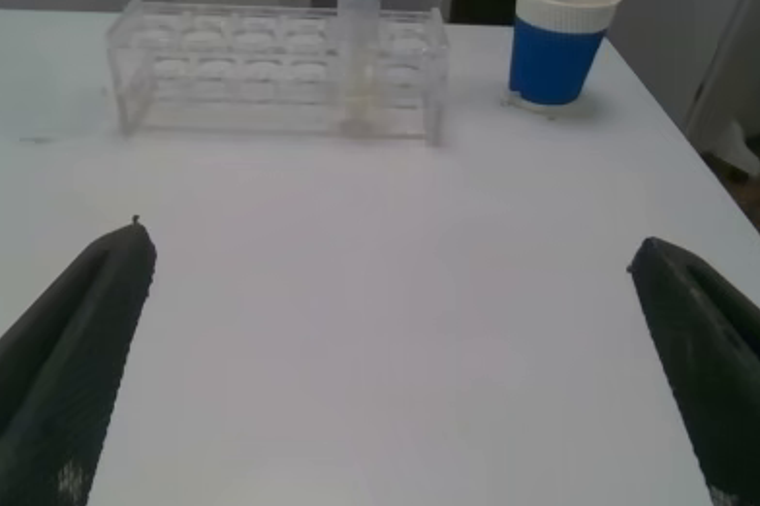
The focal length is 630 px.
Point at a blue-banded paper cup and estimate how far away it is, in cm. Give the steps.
Position in the image: (563, 20)
Edges: (515, 35), (600, 44)
Span in pixels = √((600 - 515)² + (44 - 35)²) = 85 px
Physical span ≈ 6.3 cm
Depth = focal length · physical span / span in pixels = 630 · 6.3 / 85 = 46.7 cm
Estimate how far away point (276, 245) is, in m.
0.381
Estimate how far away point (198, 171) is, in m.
0.438
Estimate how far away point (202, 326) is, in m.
0.331
